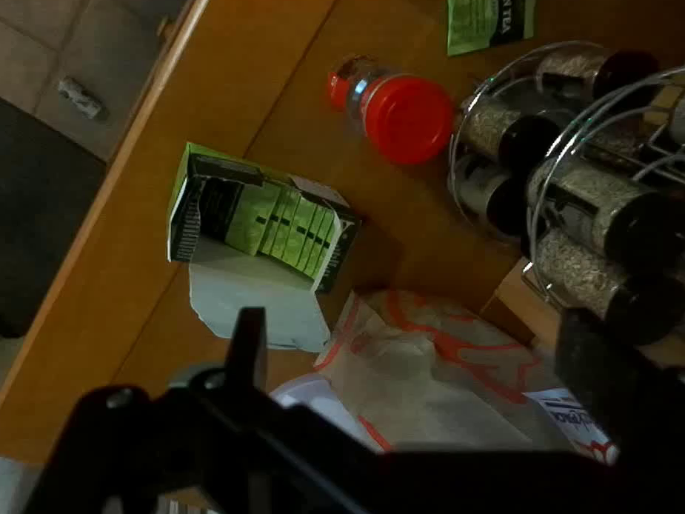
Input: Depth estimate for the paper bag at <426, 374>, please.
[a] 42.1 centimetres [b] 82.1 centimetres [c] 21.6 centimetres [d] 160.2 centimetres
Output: [a]
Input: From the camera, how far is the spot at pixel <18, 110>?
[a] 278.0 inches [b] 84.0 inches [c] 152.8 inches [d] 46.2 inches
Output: [d]
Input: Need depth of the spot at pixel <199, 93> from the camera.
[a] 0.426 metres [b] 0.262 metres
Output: [a]
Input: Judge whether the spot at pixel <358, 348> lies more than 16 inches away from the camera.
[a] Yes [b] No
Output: [a]
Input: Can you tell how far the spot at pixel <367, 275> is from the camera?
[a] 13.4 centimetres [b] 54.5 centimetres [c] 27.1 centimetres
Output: [b]
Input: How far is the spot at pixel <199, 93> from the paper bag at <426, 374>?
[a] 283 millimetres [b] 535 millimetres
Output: [a]
